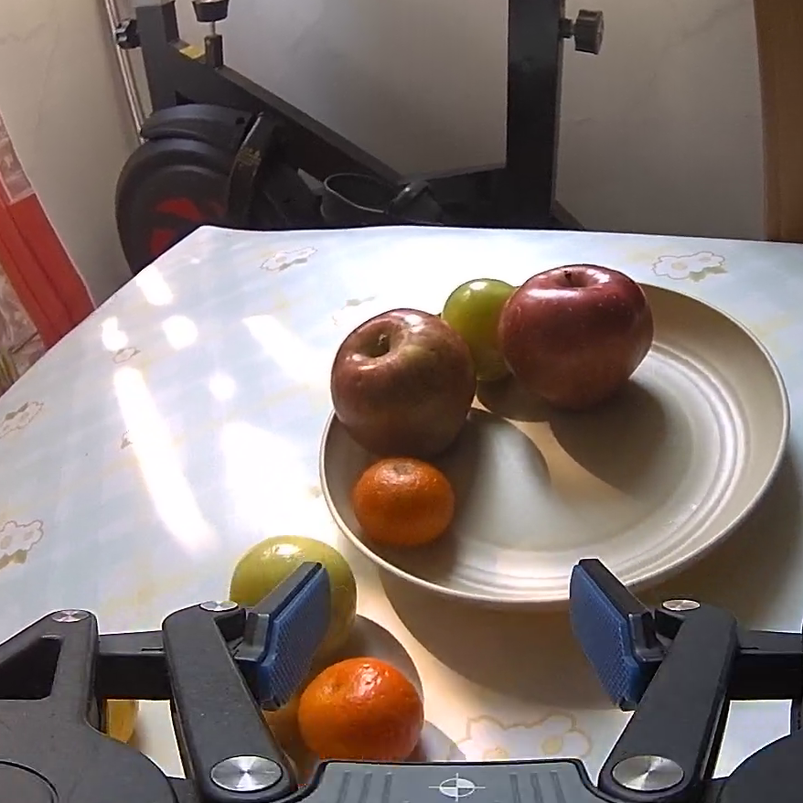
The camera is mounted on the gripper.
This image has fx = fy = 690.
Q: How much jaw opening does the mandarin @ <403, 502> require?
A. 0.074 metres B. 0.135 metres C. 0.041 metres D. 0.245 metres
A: C
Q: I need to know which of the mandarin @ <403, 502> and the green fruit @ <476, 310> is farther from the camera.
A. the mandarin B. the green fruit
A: B
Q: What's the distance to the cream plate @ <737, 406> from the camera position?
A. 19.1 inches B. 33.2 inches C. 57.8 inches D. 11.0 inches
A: D
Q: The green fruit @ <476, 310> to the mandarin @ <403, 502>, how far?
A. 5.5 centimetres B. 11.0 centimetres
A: B
